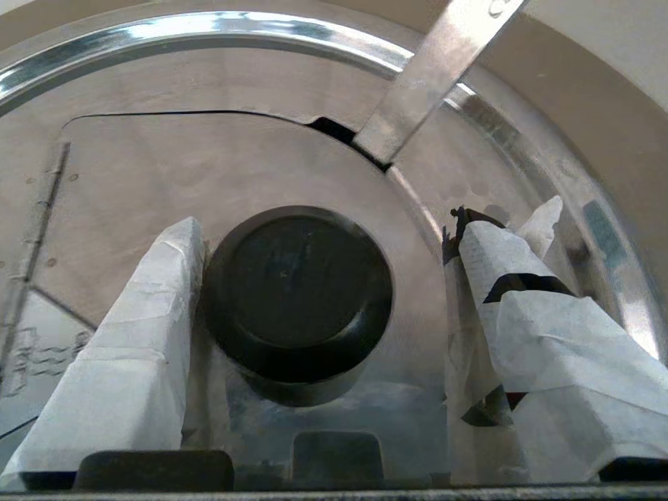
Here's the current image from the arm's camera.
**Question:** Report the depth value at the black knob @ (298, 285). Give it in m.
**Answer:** 0.10m

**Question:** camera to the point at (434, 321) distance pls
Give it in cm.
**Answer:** 12cm

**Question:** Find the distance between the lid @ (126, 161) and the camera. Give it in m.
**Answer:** 0.15m

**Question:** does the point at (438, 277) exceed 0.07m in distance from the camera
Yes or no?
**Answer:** yes

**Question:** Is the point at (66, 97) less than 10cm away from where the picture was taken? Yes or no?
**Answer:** no

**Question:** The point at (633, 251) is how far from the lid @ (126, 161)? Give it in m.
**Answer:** 0.16m

